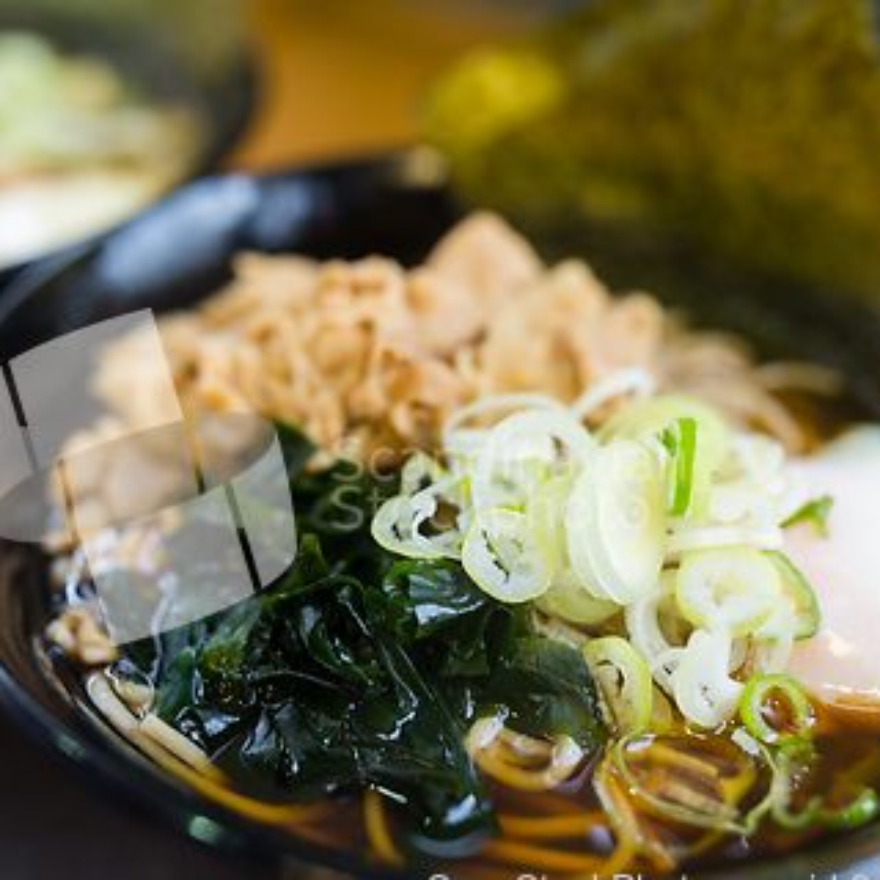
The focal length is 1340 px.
- Can you estimate how wide the sliced green onion at (617, 523) actually is?
- The sliced green onion at (617, 523): about 1.1 cm.
- Before I go further, how long is the sliced green onion at (617, 523)?
- around 1.9 cm
